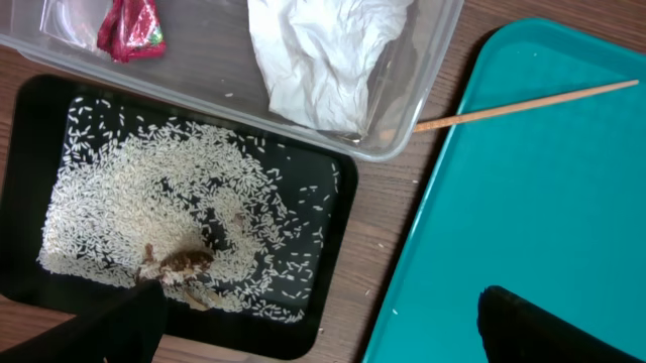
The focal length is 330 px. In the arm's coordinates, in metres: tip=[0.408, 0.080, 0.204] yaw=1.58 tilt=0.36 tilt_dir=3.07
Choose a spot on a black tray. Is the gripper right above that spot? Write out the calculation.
Black tray: at (281, 341)
Spot straight below the gripper: (316, 198)
Offset right in the image ≈ -0.032 m
Offset up in the image ≈ -0.142 m
Image right, in the arm's axes = (cos(yaw), sin(yaw)) = (cos(1.58), sin(1.58)) = (-0.009, 1.000)
Image up, in the arm's axes = (-sin(yaw), cos(yaw)) = (-1.000, -0.009)
Move = offset right * image right + offset up * image up = -0.032 * (-0.009, 1.000) + (-0.142) * (-1.000, -0.009) = (0.142, -0.031) m
New position = tip + move = (0.408, 0.080) + (0.142, -0.031) = (0.550, 0.049) m
Length of the move = sqrt(0.142^2 + (-0.031)^2) = 0.145 m
Lined up (within 0.02 m)? 0.145 >= 0.02, so no
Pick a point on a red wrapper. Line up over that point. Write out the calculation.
Red wrapper: at (131, 38)
Spot straight below the gripper: (316, 198)
Offset right in the image ≈ -0.151 m
Offset up in the image ≈ 0.131 m
Image right, in the arm's axes = (cos(yaw), sin(yaw)) = (cos(1.58), sin(1.58)) = (-0.009, 1.000)
Image up, in the arm's axes = (-sin(yaw), cos(yaw)) = (-1.000, -0.009)
Move = offset right * image right + offset up * image up = -0.151 * (-0.009, 1.000) + 0.131 * (-1.000, -0.009) = (-0.130, -0.152) m
New position = tip + move = (0.408, 0.080) + (-0.130, -0.152) = (0.278, -0.072) m
Length of the move = sqrt((-0.130)^2 + (-0.152)^2) = 0.200 m
Lined up before moving (within 0.02 m)? 0.200 >= 0.02, so no
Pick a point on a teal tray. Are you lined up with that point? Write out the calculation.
Teal tray: at (530, 226)
Spot straight below the gripper: (316, 198)
Offset right in the image ≈ 0.204 m
Offset up in the image ≈ -0.026 m
Image right, in the arm's axes = (cos(yaw), sin(yaw)) = (cos(1.58), sin(1.58)) = (-0.009, 1.000)
Image up, in the arm's axes = (-sin(yaw), cos(yaw)) = (-1.000, -0.009)
Move = offset right * image right + offset up * image up = 0.204 * (-0.009, 1.000) + (-0.026) * (-1.000, -0.009) = (0.024, 0.204) m
New position = tip + move = (0.408, 0.080) + (0.024, 0.204) = (0.432, 0.284) m
Length of the move = sqrt(0.024^2 + 0.204^2) = 0.205 m
Lined up (within 0.02 m)? 0.205 >= 0.02, so no
